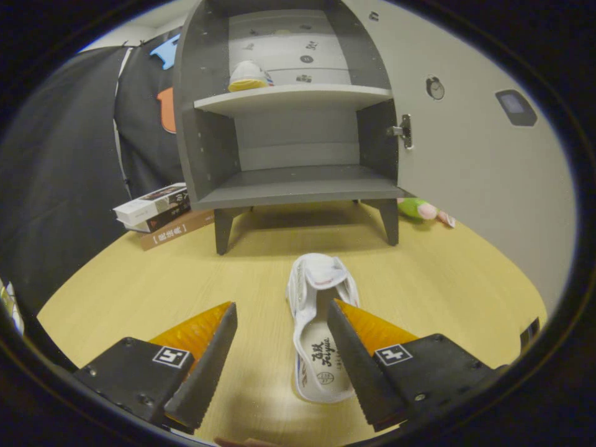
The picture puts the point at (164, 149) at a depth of 27 inches.
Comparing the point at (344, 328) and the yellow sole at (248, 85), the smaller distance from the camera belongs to the point at (344, 328).
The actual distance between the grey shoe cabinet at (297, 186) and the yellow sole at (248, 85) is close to 9 inches.
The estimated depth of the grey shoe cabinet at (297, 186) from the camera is 14 inches.
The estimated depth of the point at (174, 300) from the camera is 10 inches.
